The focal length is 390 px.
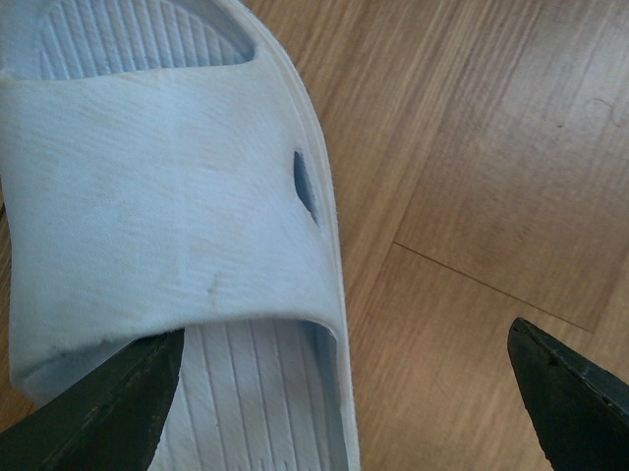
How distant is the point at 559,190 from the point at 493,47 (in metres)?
0.066

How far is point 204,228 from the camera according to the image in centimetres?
9.1

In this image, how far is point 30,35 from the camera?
0.115 meters

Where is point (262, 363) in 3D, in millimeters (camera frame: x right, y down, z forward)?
(-18, 43, 135)

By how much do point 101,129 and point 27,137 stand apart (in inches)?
0.74

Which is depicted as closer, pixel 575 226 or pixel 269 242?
pixel 269 242

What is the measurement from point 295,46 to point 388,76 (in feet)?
0.123

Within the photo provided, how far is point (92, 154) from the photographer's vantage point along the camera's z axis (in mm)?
93

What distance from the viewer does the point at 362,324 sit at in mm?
153

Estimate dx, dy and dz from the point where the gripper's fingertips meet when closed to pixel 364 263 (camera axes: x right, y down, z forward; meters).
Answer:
(0.011, -0.013, 0.052)

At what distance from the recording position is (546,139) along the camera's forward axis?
16.4 centimetres

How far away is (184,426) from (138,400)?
6.1 centimetres

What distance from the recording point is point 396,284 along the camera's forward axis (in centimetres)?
15.5

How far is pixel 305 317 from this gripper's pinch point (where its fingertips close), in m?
0.011

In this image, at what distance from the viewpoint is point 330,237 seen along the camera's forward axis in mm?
132

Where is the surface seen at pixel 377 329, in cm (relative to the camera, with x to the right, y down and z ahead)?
(2.5, 3.5, 15.4)

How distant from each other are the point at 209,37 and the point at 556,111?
0.142 m

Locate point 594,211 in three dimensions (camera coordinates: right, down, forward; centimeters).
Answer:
(12.2, -1.3, 16.9)

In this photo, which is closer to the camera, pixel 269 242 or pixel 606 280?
pixel 269 242

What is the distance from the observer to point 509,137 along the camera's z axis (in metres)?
0.161

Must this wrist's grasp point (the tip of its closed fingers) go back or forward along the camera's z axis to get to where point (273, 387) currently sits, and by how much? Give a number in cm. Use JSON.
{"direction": "forward", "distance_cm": 3.6}

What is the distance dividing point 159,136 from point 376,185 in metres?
0.084

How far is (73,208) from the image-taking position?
0.296 ft

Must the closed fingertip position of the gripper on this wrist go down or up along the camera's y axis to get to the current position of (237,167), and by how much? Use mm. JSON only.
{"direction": "up", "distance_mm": 41}
